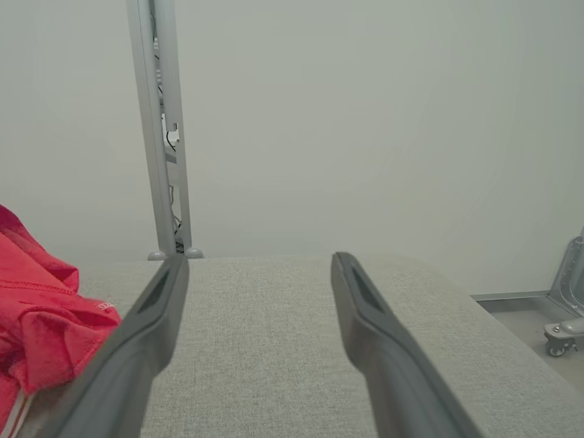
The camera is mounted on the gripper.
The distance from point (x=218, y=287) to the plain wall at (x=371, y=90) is 50.1 centimetres.
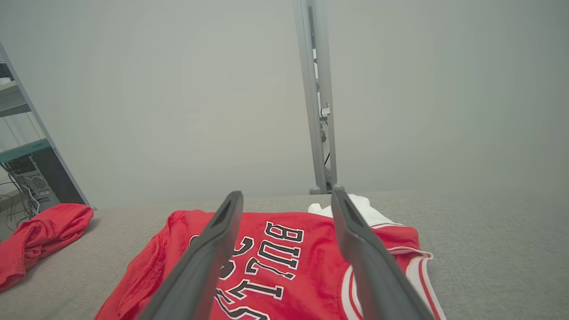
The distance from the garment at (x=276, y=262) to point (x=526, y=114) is 73.6 centimetres.
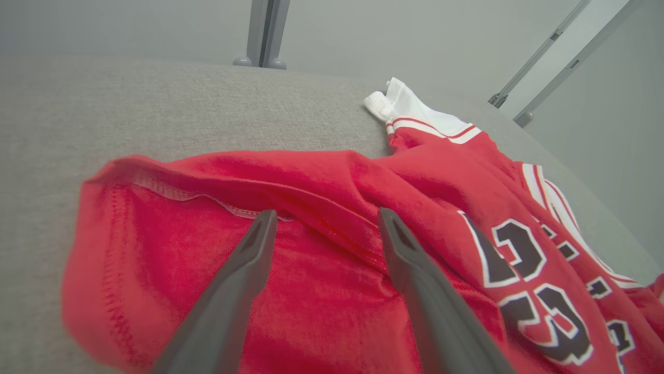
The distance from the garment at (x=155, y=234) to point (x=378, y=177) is 10.0 centimetres.
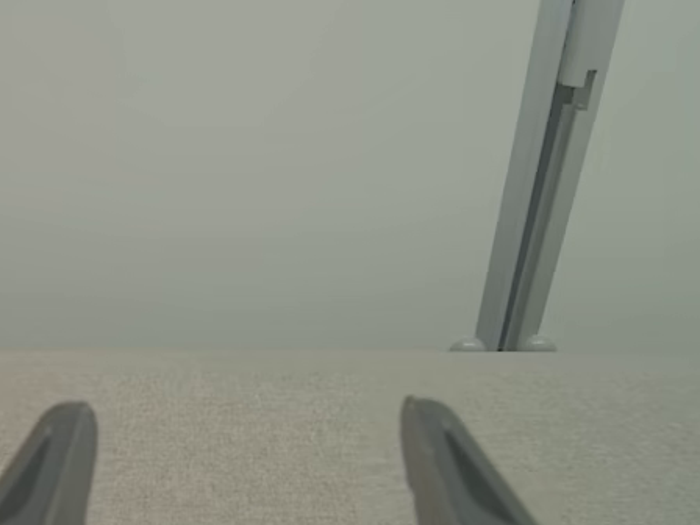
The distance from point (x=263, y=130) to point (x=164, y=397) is 34.9 centimetres.
